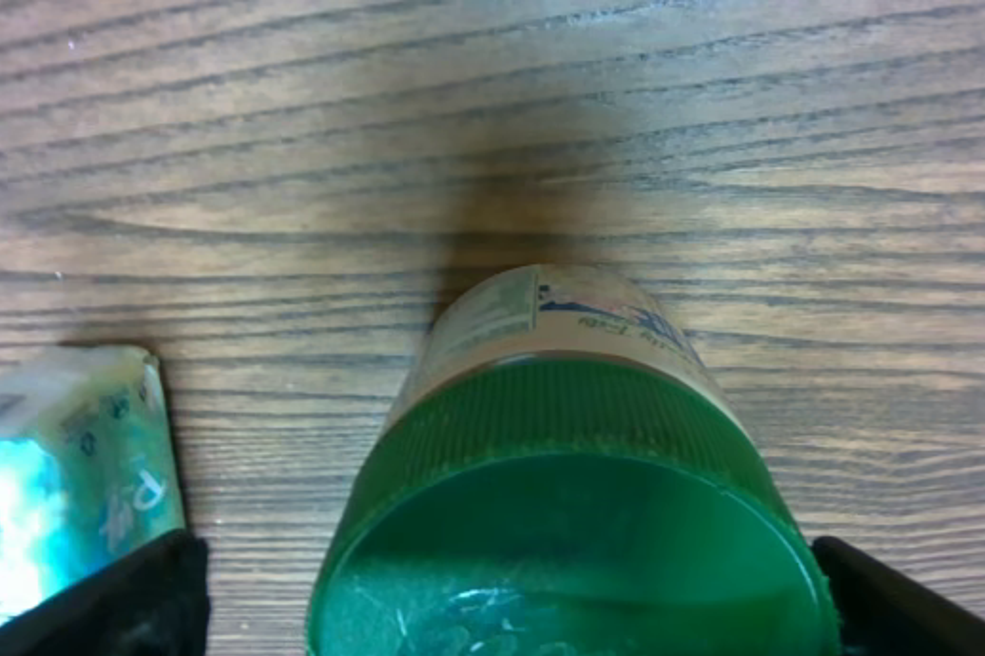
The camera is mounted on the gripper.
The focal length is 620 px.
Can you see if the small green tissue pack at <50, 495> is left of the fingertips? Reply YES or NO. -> YES
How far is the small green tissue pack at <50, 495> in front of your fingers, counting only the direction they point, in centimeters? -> 2.1
